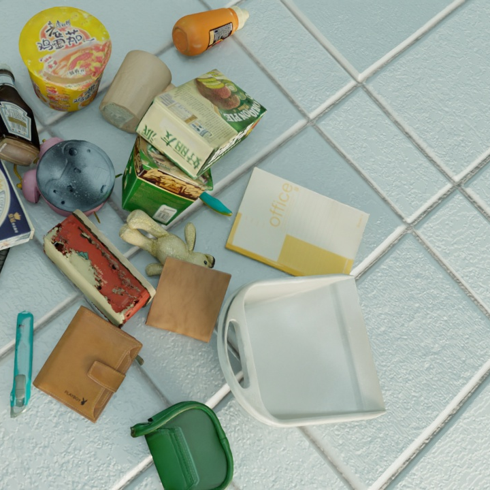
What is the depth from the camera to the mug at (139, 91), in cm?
100.9
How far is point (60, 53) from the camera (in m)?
0.926
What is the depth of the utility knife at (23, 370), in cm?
88.6
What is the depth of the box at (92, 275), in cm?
90.0
